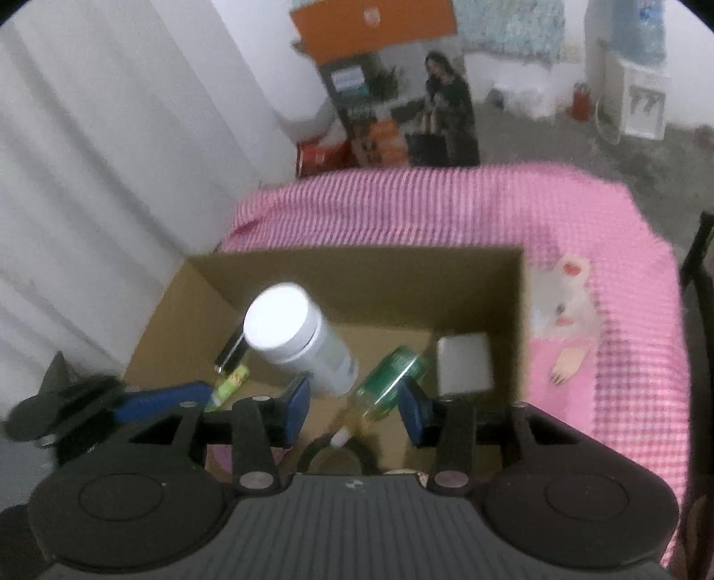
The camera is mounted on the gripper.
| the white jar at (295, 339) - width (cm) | 4.7 |
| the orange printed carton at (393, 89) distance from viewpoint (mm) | 828 |
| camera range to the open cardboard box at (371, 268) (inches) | 9.1 |
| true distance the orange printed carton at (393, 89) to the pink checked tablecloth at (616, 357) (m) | 0.921 |
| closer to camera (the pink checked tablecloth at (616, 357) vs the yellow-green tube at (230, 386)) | pink checked tablecloth |
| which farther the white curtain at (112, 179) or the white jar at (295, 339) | white curtain |
